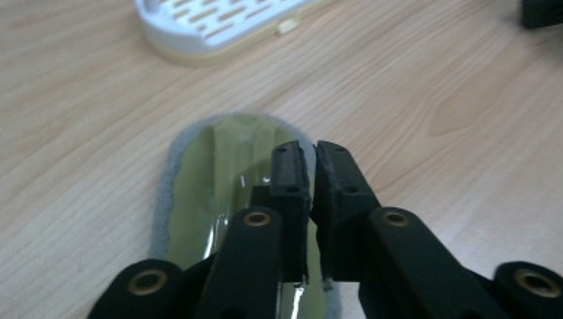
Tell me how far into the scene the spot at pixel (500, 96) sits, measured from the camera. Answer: 0.217 m
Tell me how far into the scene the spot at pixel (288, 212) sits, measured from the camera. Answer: 0.081 m
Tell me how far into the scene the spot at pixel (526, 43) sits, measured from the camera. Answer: 0.245 m
